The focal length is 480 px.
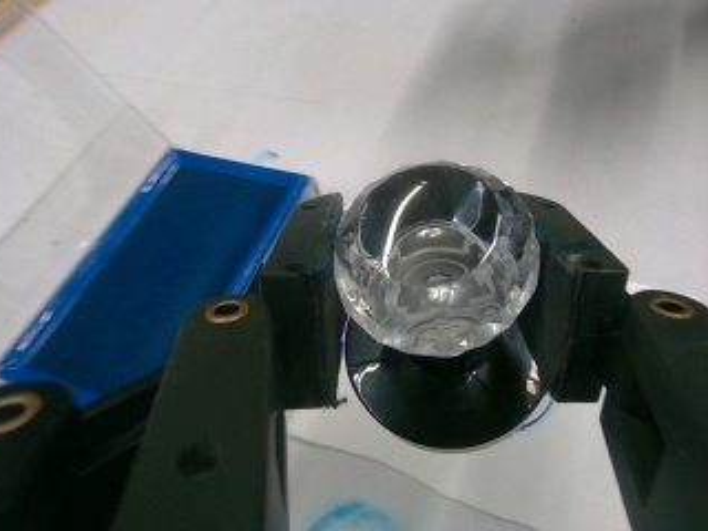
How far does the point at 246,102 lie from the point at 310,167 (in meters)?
0.07

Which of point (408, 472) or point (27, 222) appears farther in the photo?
point (27, 222)

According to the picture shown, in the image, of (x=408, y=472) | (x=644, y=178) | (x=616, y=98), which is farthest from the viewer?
(x=616, y=98)

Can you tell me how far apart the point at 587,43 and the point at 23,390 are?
0.32 metres

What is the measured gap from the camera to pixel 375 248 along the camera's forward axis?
0.289 ft

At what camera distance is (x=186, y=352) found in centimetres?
7.1

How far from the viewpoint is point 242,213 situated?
235 millimetres

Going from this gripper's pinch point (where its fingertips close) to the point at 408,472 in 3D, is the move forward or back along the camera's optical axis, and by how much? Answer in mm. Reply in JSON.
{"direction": "forward", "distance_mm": 66}

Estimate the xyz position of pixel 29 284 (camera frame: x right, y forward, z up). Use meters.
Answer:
(-0.161, 0.256, -0.009)

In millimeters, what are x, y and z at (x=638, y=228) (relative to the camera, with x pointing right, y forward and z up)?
(129, 206, 17)

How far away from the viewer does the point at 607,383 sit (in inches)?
3.13

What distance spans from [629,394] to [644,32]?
0.29 meters

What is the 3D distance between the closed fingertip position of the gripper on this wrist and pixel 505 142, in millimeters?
167

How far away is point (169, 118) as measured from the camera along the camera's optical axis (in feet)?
1.01

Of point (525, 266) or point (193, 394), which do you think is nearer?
point (193, 394)

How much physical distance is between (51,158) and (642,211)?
1.086ft

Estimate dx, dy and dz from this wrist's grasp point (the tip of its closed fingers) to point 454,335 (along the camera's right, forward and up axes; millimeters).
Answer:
(2, -23, -17)

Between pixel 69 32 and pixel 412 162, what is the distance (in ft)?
1.00

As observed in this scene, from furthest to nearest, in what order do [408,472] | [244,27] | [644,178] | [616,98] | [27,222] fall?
[244,27] → [27,222] → [616,98] → [644,178] → [408,472]

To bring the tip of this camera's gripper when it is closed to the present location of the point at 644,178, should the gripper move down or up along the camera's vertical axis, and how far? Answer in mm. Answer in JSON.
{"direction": "up", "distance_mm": 38}

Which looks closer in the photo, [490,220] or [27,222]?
[490,220]

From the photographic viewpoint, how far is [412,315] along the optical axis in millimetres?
83

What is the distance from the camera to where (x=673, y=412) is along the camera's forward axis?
0.187 ft

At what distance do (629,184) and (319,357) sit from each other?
0.20m

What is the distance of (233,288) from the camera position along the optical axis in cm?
21.2

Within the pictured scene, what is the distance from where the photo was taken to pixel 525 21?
0.980 ft

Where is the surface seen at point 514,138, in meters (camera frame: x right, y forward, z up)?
(0.086, 0.248, 0.068)
